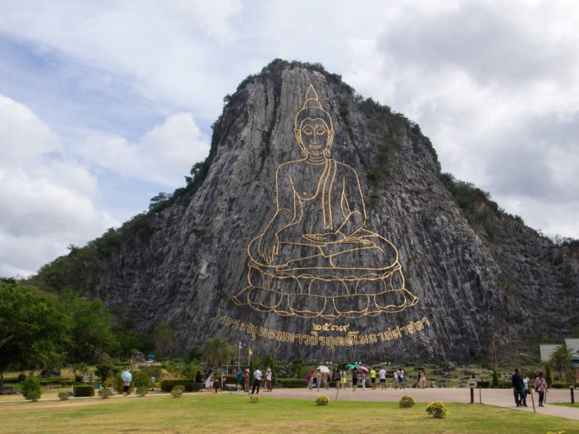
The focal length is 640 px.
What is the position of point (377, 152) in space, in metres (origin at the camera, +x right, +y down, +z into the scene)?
(10.67, -7.83, 77.45)

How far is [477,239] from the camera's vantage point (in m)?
72.1

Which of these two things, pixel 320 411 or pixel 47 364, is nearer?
pixel 320 411

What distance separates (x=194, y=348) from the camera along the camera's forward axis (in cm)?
6066

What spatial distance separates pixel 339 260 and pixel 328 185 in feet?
29.4

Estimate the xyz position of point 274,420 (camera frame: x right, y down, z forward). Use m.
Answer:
(-0.43, 5.76, 18.15)

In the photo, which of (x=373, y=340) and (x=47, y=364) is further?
(x=373, y=340)

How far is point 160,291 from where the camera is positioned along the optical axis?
72344 mm

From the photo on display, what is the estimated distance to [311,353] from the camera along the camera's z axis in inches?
2313

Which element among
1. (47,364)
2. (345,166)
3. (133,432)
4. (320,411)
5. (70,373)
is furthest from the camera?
(345,166)

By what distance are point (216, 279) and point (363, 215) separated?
16.8 m

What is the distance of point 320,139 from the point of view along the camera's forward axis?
233 feet

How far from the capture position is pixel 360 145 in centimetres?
7717

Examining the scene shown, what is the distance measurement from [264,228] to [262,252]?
307cm

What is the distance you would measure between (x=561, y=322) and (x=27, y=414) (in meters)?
60.8

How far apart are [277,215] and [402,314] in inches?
653

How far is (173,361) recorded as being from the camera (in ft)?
191

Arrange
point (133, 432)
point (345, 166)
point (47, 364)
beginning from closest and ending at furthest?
point (133, 432) < point (47, 364) < point (345, 166)

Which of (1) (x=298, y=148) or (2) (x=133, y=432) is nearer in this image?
(2) (x=133, y=432)

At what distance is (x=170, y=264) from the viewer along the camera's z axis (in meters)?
73.3

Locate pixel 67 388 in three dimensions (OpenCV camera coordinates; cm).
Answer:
(-1431, 1107, 4212)

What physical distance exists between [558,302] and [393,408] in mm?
57061

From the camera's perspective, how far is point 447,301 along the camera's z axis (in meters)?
65.4
